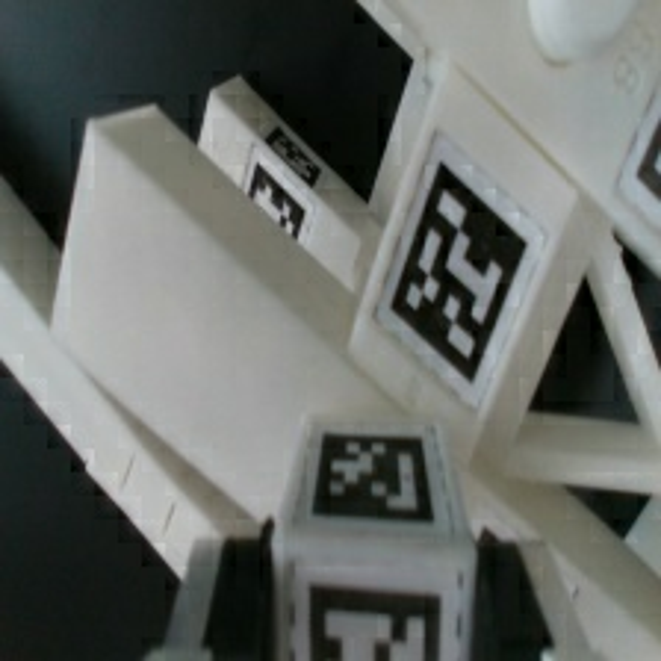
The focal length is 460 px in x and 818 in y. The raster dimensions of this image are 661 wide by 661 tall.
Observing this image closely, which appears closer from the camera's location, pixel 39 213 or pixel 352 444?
pixel 352 444

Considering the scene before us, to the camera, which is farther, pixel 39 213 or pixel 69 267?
pixel 39 213

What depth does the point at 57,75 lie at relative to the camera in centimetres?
20.1

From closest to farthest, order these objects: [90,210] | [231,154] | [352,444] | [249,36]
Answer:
[352,444], [90,210], [231,154], [249,36]

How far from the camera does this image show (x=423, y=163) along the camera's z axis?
0.306ft

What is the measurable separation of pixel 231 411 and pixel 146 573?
163 mm

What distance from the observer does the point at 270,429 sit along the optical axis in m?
0.105

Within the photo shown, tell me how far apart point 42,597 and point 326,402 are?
0.222 m

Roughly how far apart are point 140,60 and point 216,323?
0.126 m

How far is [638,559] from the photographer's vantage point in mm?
130

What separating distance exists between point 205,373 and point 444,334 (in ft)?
0.174

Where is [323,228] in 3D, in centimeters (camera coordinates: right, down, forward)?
(-0.4, -2.0, 17.0)

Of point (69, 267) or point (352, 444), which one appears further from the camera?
point (69, 267)

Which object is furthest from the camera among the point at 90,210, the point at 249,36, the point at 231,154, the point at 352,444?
the point at 249,36

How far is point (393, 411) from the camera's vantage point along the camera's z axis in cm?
10.3

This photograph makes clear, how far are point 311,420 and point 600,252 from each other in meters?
0.066

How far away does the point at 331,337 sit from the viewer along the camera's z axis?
10.3 centimetres

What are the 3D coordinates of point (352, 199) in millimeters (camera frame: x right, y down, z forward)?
(7, -29, 187)

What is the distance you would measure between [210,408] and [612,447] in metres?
0.095

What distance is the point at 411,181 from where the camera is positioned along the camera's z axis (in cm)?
9.4

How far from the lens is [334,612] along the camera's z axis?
0.217 feet

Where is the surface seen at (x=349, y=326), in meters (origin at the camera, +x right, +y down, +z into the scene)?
(0.003, 0.000, 0.109)

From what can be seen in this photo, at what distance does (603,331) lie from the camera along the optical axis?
0.195m
